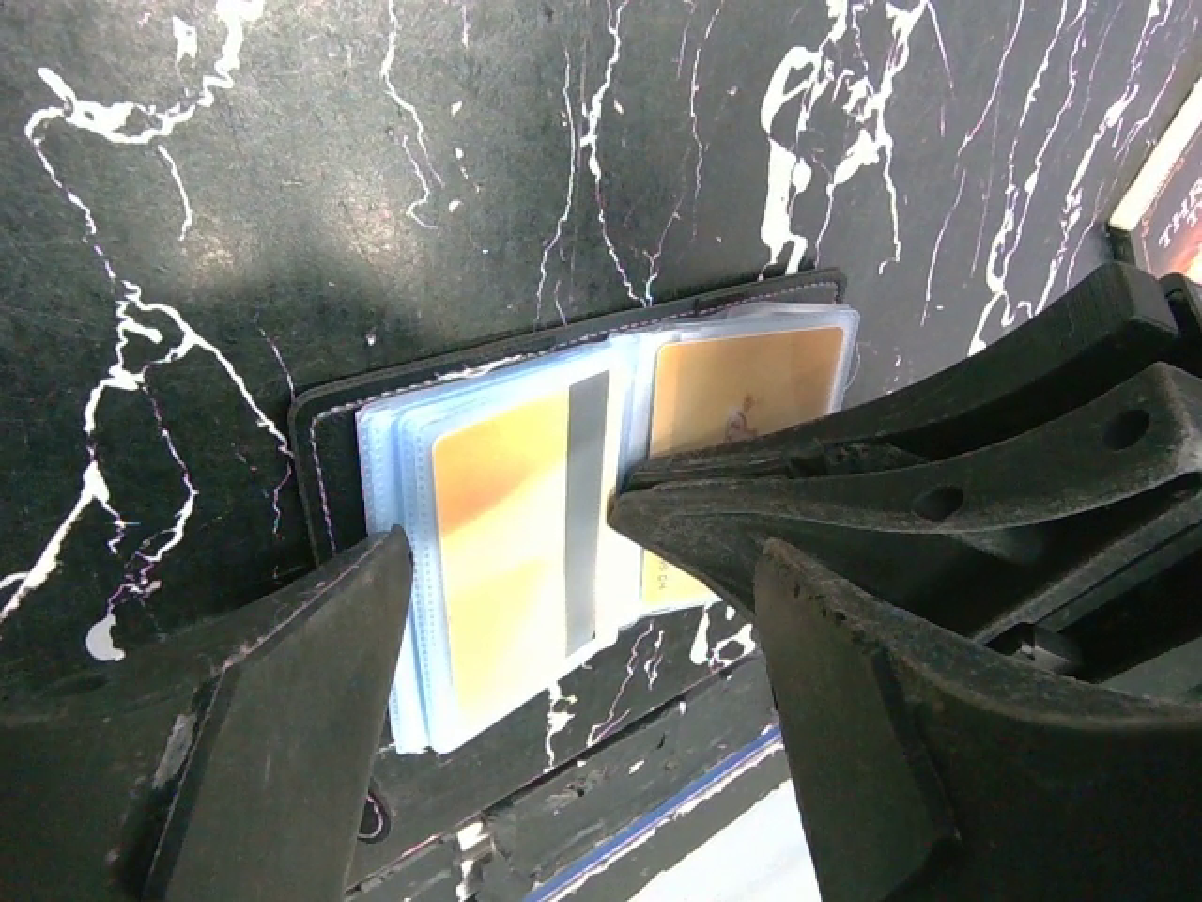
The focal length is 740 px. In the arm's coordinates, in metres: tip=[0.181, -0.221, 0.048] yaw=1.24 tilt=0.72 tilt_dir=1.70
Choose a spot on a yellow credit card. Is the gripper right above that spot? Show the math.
Yellow credit card: at (498, 468)
Going straight down, the gripper lands at: (515, 496)
Gap right in the picture ≈ -0.004 m
Gap up in the picture ≈ 0.009 m
Picture right, in the arm's axes = (cos(yaw), sin(yaw)) = (cos(1.24), sin(1.24)) = (0.325, 0.946)
Picture up, in the arm's axes = (-sin(yaw), cos(yaw)) = (-0.946, 0.325)
Move = gap right * picture right + gap up * picture up = -0.004 * (0.325, 0.946) + 0.009 * (-0.946, 0.325) = (-0.010, -0.001) m
Target = tip + move = (0.181, -0.221) + (-0.010, -0.001) = (0.171, -0.222) m
Distance to move = sqrt((-0.010)^2 + (-0.001)^2) = 0.010 m
Lined up (within 0.02 m)? 0.010 < 0.02, so yes
